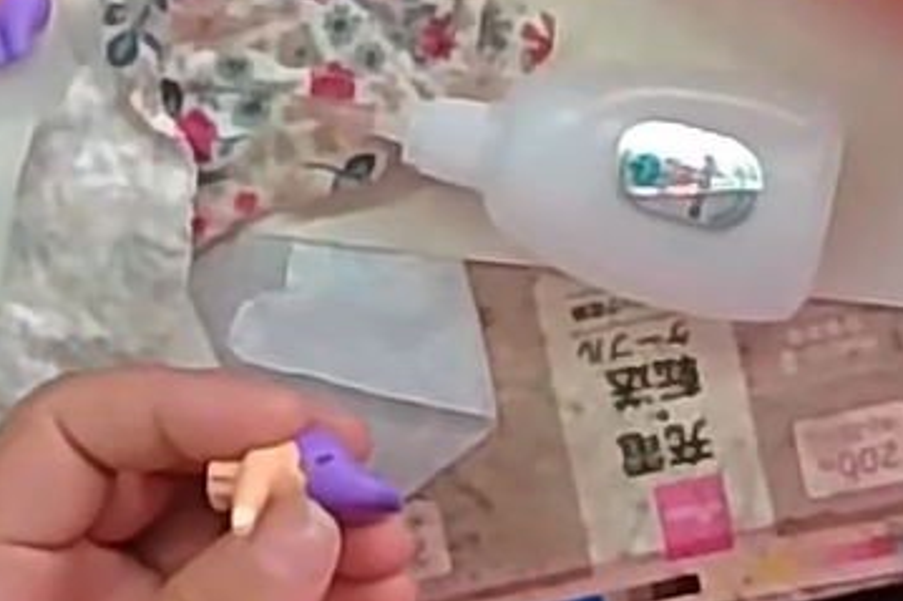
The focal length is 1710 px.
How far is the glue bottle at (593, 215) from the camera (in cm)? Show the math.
Edge pixels: (398, 136), (832, 215)
Actual size ≈ 8.5 cm
Size in the image = √((832 − 398)² + (215 − 136)²) = 441 px
Depth = focal length × actual size ÷ size in the image = 1710 × 8.5 ÷ 441 = 33.0 cm
